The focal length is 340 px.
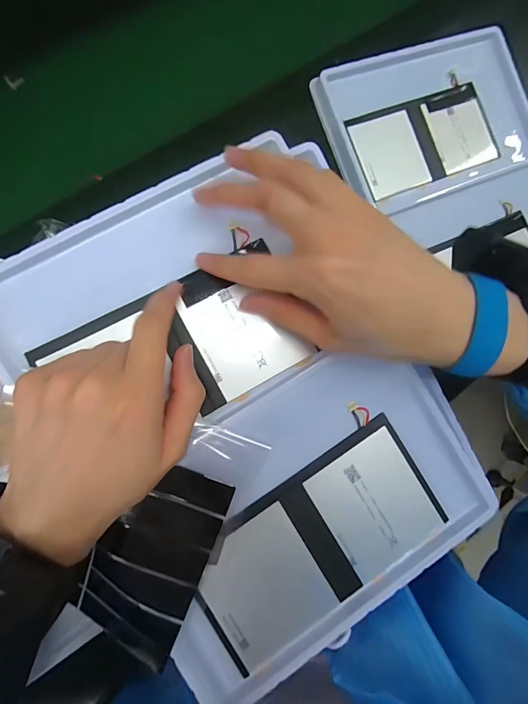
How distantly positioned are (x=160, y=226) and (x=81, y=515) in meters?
0.185

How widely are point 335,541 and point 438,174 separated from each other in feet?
1.288

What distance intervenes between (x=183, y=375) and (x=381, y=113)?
366mm

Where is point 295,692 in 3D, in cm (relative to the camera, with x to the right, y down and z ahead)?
(2.2, 23.3, 23.4)

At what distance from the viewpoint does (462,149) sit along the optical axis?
392mm

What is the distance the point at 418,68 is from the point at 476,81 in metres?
0.078

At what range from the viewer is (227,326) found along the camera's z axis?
0.239 meters

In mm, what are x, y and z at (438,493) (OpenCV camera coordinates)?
(129, 104, 252)

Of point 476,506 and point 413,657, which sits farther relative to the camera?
point 476,506

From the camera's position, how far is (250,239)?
24.7 centimetres

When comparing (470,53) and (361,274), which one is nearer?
(361,274)

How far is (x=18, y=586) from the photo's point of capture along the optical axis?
13.7cm

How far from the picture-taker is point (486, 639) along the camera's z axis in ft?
0.623

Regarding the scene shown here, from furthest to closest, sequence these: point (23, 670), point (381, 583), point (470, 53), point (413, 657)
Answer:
point (470, 53)
point (381, 583)
point (413, 657)
point (23, 670)

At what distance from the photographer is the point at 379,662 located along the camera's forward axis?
20.1 cm

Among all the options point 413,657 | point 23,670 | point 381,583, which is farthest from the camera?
point 381,583

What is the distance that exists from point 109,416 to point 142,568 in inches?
4.59

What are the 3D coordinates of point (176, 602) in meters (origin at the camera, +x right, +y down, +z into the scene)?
(-0.055, 0.157, 0.214)

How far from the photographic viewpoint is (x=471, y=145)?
395mm

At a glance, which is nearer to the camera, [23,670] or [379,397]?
[23,670]

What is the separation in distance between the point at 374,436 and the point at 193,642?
183 millimetres

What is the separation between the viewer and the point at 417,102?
1.258ft

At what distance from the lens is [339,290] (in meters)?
0.180
